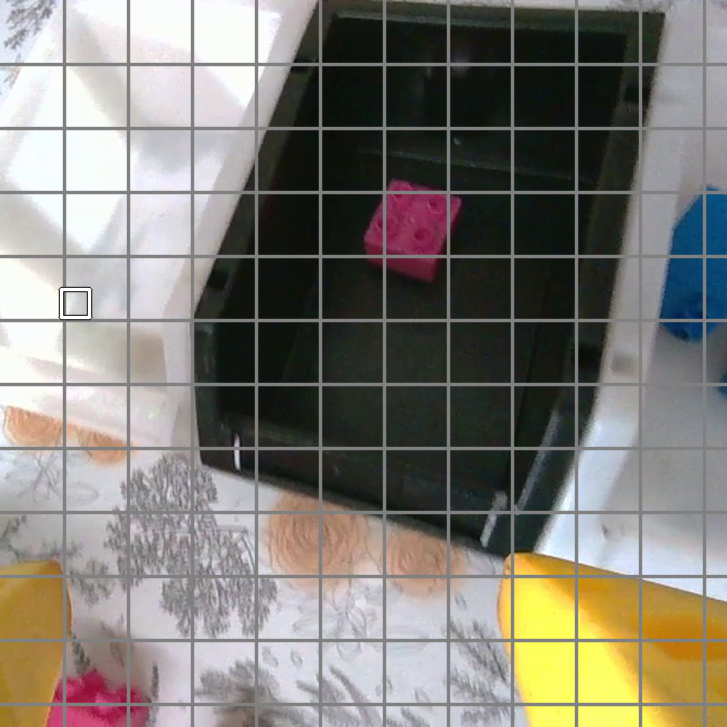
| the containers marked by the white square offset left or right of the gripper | 102 mm left |
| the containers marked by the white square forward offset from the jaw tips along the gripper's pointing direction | 216 mm |
